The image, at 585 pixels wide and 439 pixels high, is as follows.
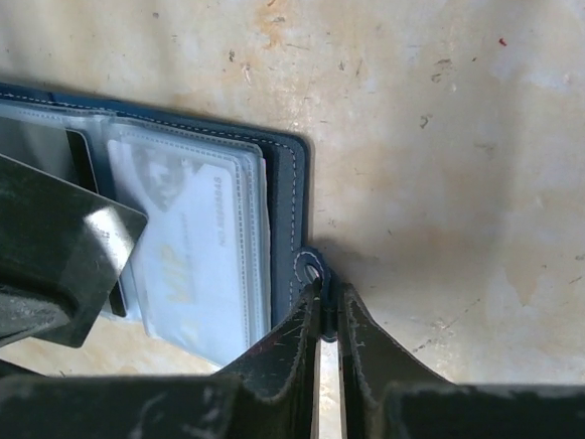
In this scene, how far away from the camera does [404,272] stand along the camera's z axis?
0.136 m

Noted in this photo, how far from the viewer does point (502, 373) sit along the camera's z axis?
0.438 ft

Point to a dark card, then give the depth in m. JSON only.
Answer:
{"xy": [45, 229], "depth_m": 0.172}

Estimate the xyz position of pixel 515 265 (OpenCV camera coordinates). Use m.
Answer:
(0.063, 0.013, 0.117)

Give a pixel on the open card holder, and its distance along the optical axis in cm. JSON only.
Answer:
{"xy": [287, 218], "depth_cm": 14.1}

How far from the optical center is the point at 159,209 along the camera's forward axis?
0.516 feet

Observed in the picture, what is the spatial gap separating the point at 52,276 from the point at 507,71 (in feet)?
0.582

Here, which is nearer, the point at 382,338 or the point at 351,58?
the point at 382,338

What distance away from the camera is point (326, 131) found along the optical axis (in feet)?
0.421

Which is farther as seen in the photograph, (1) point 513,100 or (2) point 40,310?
(2) point 40,310

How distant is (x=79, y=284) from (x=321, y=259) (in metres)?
0.103

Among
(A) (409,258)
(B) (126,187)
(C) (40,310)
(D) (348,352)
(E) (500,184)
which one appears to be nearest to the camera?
(D) (348,352)

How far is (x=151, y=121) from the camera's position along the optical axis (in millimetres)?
152

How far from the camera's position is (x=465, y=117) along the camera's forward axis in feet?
0.352

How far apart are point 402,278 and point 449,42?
0.233ft

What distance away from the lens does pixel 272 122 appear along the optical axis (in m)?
0.136

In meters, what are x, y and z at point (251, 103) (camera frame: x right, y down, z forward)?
(-0.012, -0.036, 0.137)

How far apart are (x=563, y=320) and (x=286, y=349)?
8.4 cm

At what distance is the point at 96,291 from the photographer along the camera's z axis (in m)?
0.184
